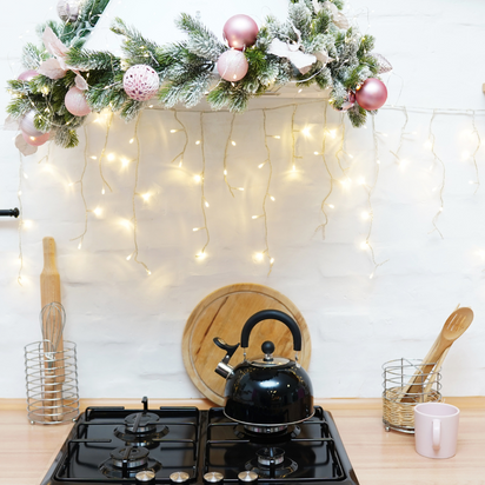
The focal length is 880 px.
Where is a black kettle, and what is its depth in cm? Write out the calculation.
Pixel: (266, 380)
Endpoints: (254, 314), (274, 425)
Span in pixels = sqrt((274 - 254)**2 + (425 - 314)**2) = 113 px
Real span ~ 22.7 cm
Depth = focal length * real span / span in pixels = 880 * 22.7 / 113 = 176.8 cm
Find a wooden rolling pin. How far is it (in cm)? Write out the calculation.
Pixel: (50, 298)
Endpoints: (47, 237), (57, 418)
Span in pixels = sqrt((57 - 47)**2 + (418 - 237)**2) = 181 px
Real span ~ 41.1 cm
Depth = focal length * real span / span in pixels = 880 * 41.1 / 181 = 199.8 cm
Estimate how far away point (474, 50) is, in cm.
197.9
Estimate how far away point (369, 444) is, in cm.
182.2
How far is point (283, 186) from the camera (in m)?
2.004
